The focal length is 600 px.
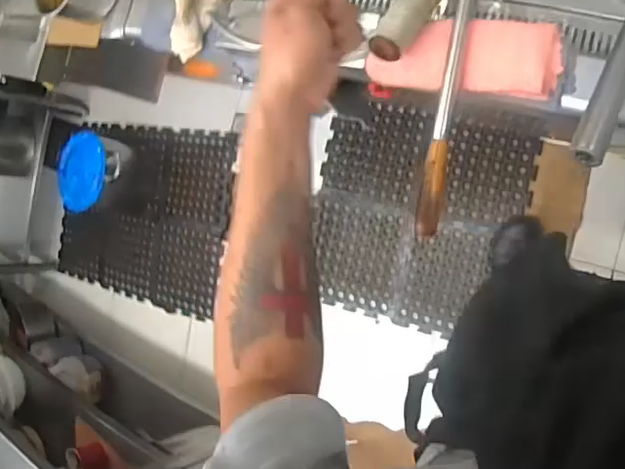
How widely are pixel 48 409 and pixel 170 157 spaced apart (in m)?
0.93

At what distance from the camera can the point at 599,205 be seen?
132.8 centimetres

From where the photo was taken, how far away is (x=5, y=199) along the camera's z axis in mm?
2192

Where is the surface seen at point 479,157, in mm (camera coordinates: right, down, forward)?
(423, -197, 1468)

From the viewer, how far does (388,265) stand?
1.60 metres

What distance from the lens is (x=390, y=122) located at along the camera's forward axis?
1556 mm

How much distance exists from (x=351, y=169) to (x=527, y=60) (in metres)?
1.00

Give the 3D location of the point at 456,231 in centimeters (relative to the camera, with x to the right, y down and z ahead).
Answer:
(36.0, -0.6, 147.3)

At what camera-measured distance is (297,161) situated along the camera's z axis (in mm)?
460

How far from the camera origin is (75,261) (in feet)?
7.50

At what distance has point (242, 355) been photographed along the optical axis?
0.45m

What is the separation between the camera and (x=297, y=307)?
45.7cm

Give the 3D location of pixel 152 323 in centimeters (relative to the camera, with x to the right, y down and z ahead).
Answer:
(-55.1, 29.3, 195.5)

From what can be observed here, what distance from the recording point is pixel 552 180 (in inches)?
53.25
